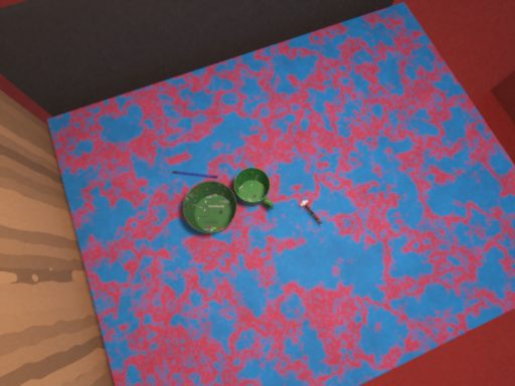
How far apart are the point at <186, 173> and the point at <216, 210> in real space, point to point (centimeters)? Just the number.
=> 13.8
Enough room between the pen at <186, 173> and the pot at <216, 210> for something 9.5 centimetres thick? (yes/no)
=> No
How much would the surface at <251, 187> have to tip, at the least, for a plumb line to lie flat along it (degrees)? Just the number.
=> 90
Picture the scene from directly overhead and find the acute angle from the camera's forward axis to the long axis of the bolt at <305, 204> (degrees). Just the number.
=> 42
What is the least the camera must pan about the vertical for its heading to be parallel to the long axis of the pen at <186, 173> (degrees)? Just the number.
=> 88
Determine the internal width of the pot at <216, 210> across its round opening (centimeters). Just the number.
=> 13.1
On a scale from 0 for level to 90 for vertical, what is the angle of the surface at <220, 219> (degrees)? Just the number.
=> 0
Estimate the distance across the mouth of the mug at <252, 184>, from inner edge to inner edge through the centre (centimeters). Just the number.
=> 9.0
